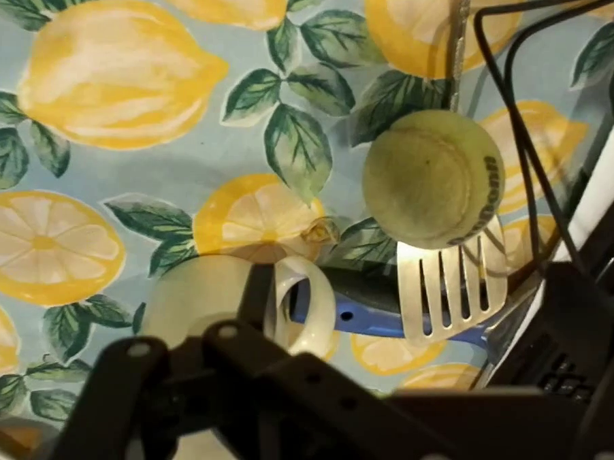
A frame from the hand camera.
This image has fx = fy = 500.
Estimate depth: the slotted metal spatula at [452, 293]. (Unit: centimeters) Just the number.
29.1
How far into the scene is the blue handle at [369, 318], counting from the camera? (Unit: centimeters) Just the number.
28.5
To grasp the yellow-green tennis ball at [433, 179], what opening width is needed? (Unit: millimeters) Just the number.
62
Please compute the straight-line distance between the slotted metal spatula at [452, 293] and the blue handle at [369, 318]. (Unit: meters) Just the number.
0.051
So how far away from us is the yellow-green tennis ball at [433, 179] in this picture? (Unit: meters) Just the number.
0.207
